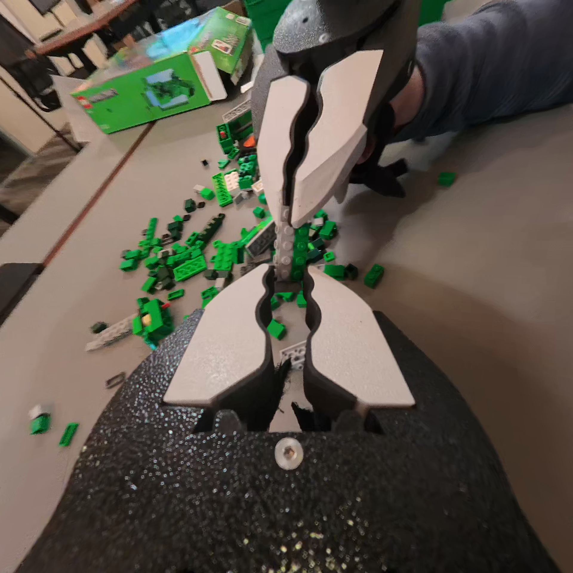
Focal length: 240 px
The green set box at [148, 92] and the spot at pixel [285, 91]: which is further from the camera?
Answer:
The green set box at [148, 92]
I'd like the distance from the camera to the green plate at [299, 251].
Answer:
13.1 centimetres
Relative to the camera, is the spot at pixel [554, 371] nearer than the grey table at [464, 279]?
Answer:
Yes
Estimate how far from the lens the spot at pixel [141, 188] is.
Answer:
36.4 centimetres
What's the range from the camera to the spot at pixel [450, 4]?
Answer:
38.0 centimetres
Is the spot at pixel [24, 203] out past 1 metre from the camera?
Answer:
Yes
